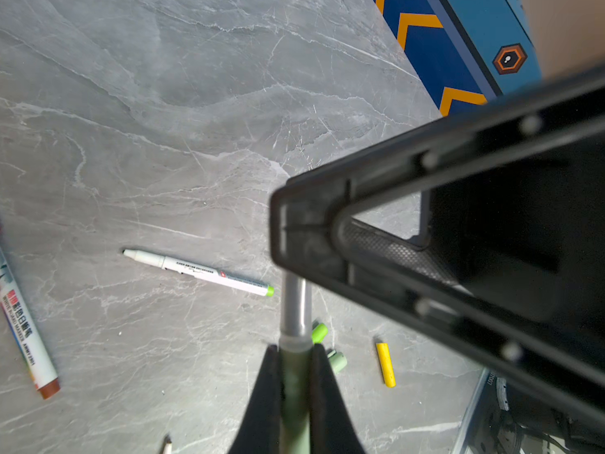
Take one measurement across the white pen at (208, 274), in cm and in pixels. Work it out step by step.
Real span ≈ 12.9 cm
Opposite edges: (123, 250), (273, 292)
Span in pixels = √((273 − 123)² + (292 − 250)²) = 156 px
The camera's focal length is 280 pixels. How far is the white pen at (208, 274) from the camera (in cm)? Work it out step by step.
Depth = focal length × real span / span in pixels = 280 × 12.9 / 156 = 23.2 cm
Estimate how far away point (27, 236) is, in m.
0.19
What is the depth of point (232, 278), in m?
0.25
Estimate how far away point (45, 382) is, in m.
0.17
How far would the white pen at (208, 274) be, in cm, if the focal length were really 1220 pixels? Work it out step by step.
Depth = focal length × real span / span in pixels = 1220 × 12.9 / 156 = 100.9 cm
